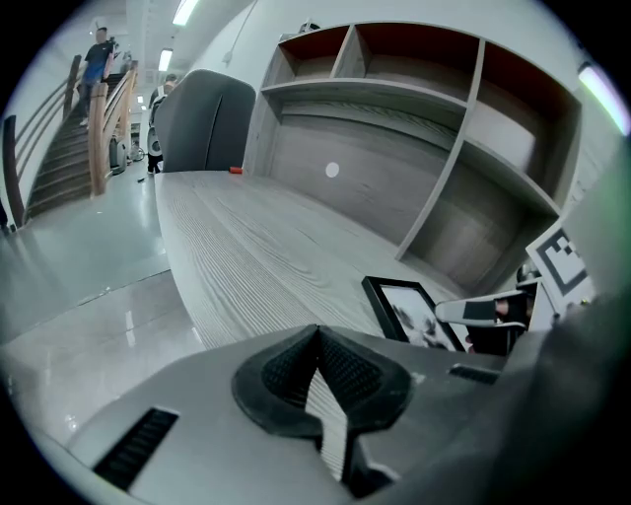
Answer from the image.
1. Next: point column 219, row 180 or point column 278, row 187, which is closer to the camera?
Point column 219, row 180.
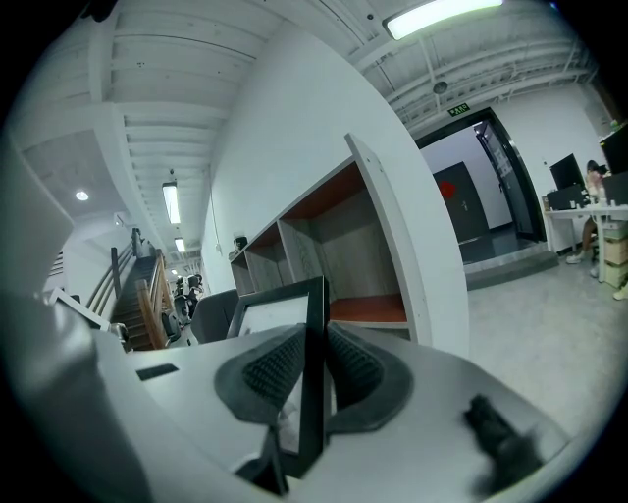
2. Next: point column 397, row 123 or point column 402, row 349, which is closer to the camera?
Point column 402, row 349.
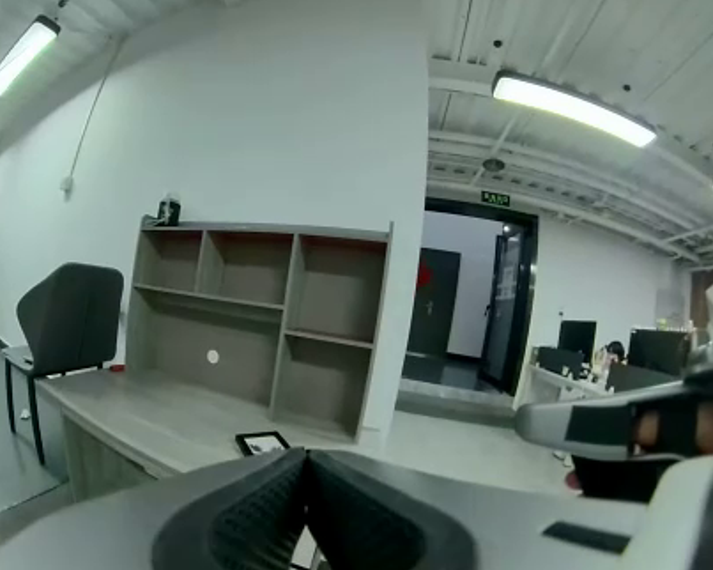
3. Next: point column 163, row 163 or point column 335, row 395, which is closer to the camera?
Point column 335, row 395.
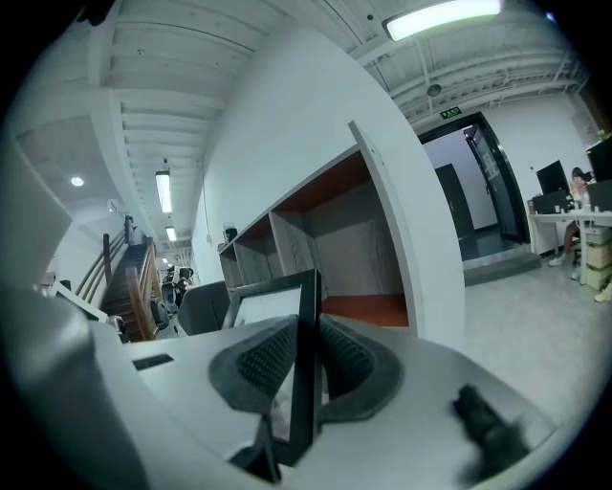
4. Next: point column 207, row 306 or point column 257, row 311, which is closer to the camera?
Point column 257, row 311.
